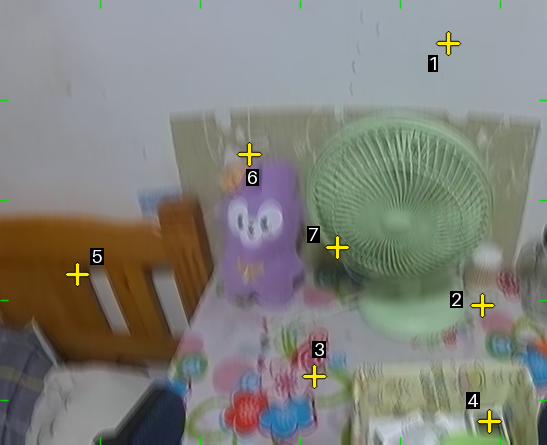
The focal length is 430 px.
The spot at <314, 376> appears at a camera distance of 21.3 in.
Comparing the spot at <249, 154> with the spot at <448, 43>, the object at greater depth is the spot at <249, 154>.
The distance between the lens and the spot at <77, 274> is 33.5 in.
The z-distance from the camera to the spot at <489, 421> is 15.8 in.
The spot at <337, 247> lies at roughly 21.0 in from the camera.
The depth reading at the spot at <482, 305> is 24.3 in.
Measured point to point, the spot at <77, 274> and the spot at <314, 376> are 22.9 in apart.
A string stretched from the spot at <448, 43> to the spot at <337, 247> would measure 13.3 in.
